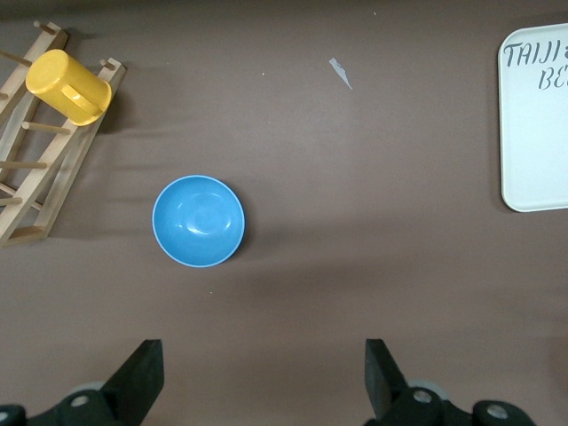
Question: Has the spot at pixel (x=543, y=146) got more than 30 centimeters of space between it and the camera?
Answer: yes

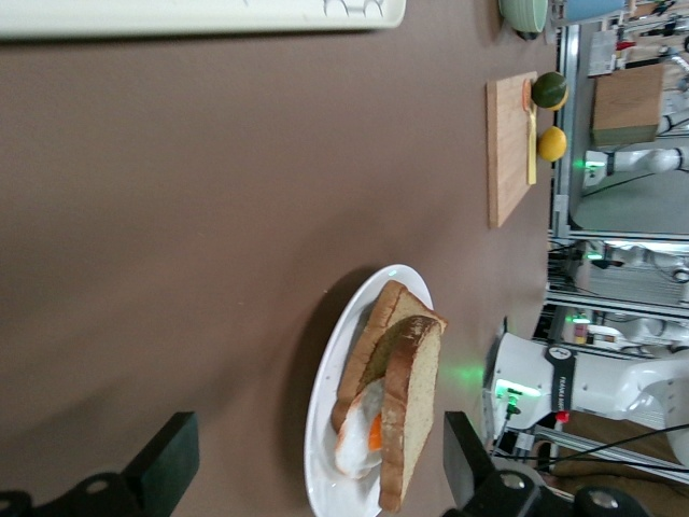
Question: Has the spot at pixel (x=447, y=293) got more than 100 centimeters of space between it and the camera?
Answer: no

